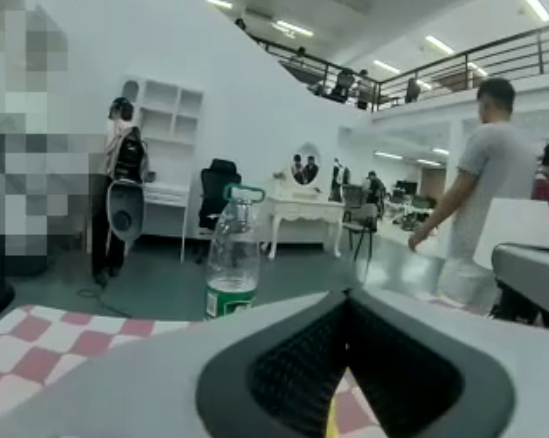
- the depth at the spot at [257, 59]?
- 10.3 feet
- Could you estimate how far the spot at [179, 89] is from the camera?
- 9.4 feet
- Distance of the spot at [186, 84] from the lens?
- 9.7 feet
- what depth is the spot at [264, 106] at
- 10.9 feet
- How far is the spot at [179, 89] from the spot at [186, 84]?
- 0.5 feet
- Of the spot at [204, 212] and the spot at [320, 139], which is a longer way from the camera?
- the spot at [320, 139]
